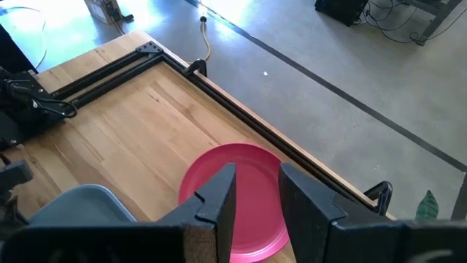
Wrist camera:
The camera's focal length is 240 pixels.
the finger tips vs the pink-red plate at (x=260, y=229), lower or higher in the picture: higher
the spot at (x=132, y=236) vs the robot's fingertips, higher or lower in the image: lower
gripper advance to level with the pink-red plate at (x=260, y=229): 28.4 centimetres
